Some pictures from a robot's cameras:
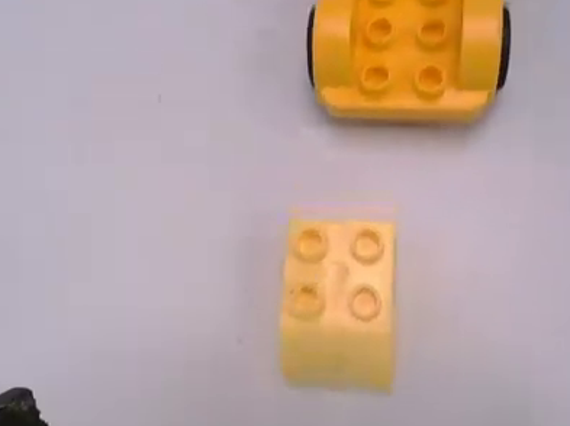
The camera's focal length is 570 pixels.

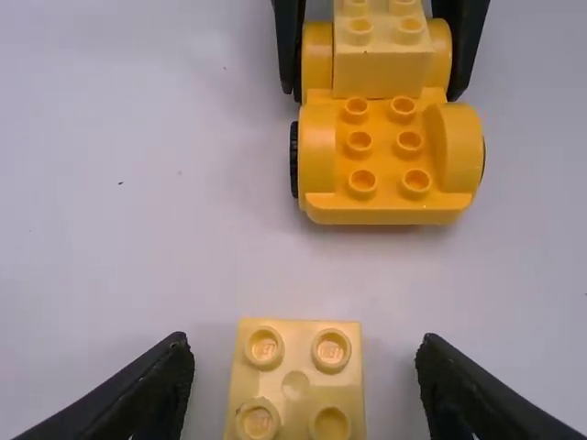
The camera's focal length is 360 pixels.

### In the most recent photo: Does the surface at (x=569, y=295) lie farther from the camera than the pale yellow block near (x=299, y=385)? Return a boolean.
True

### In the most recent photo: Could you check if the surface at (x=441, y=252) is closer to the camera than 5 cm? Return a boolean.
False

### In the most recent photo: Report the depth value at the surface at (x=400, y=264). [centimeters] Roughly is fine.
12

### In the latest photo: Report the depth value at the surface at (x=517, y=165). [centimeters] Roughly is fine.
14

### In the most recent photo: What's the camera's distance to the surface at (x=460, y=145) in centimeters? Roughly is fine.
11

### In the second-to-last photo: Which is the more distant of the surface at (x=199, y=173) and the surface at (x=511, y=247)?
surface at (x=199, y=173)

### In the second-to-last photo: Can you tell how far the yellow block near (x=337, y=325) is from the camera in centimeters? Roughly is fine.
15

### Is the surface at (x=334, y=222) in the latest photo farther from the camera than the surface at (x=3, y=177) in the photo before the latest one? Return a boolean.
False

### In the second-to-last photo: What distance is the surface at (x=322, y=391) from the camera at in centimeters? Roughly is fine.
17

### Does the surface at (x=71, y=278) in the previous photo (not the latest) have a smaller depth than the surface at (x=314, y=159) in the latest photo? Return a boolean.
False

